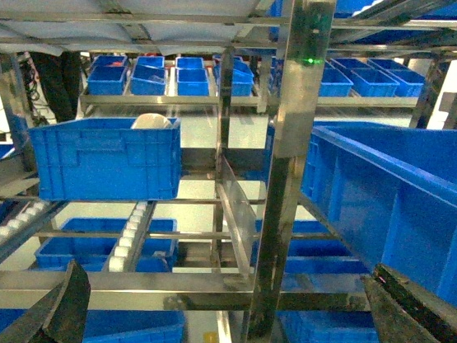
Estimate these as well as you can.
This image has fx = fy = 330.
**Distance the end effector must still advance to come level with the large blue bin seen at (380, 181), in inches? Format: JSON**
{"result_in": 13.1}

